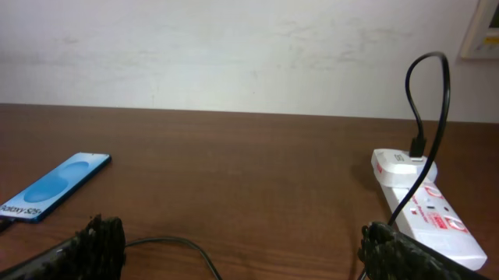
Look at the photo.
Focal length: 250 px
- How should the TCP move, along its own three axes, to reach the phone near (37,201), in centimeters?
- left: 29.8 centimeters, down: 15.5 centimeters, forward: 21.1 centimeters
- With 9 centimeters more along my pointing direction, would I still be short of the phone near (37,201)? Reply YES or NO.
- YES
